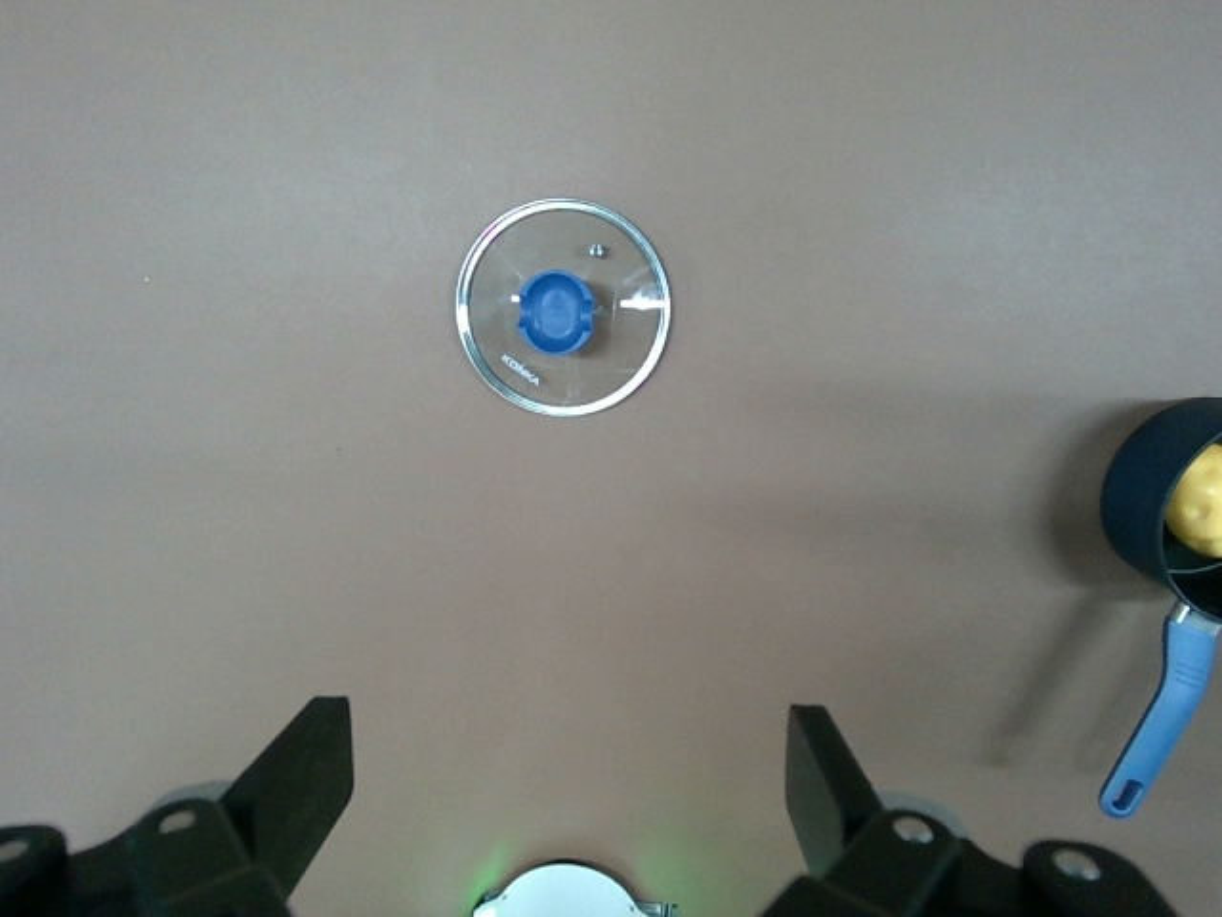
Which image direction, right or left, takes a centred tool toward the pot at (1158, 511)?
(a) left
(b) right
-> (b)
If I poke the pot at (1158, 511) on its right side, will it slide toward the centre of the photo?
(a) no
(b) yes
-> (b)
